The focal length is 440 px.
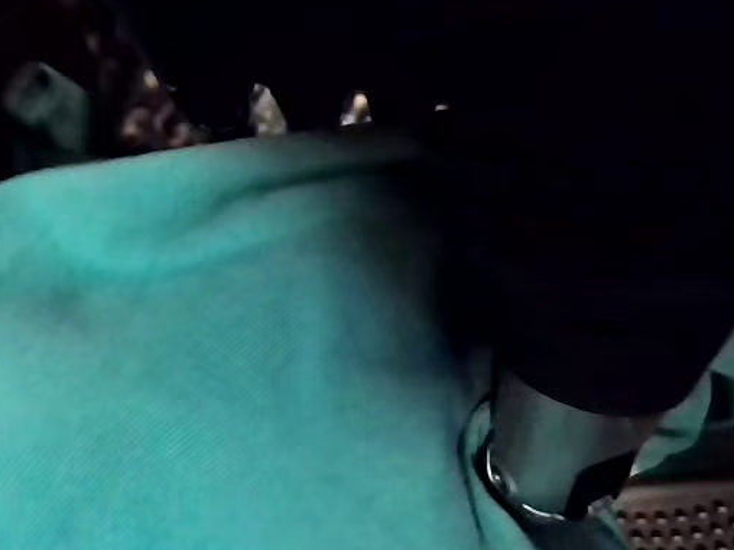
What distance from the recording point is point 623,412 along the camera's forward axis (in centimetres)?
6.9

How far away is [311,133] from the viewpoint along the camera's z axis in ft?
0.331

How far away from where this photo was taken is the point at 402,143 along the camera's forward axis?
0.103 metres

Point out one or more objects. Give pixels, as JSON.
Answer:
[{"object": "teal cloth", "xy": [179, 413]}]

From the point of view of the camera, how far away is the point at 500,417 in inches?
2.56

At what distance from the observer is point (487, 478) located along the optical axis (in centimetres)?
6.9

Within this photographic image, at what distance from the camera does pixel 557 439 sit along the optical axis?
0.065 meters

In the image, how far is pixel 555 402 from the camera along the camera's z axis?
0.062 metres

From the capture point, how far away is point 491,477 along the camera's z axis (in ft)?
0.219
